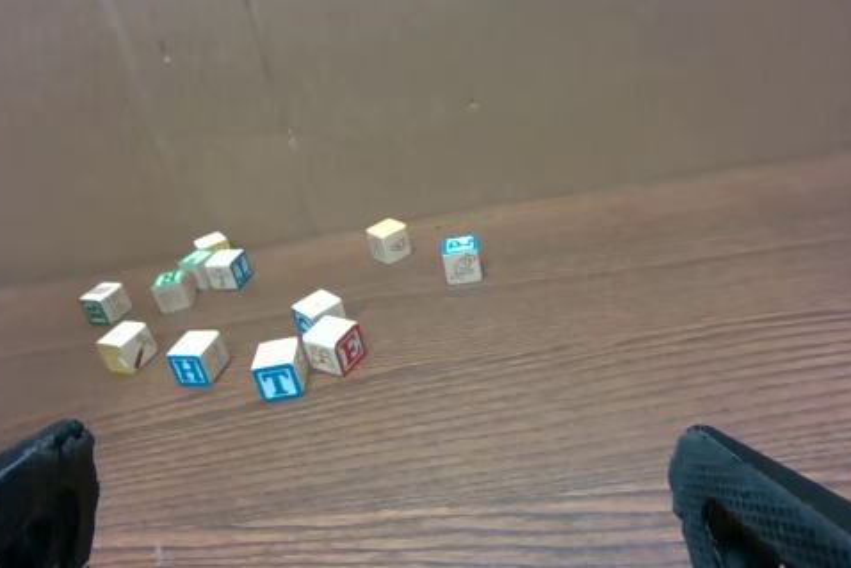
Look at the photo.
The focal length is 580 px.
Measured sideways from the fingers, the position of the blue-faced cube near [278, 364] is 83 millimetres left.
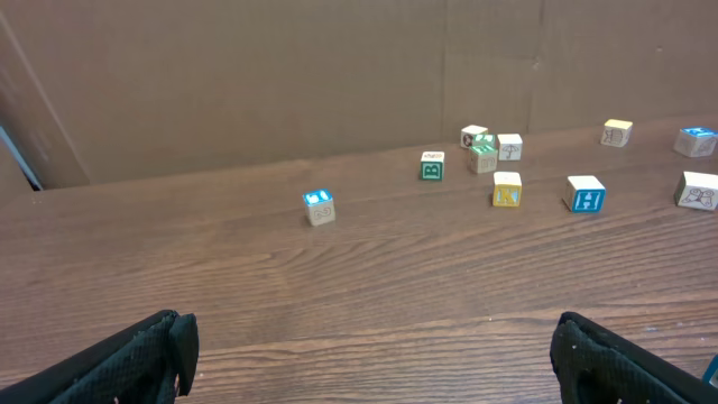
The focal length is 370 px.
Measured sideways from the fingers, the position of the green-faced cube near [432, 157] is 99 millimetres right.
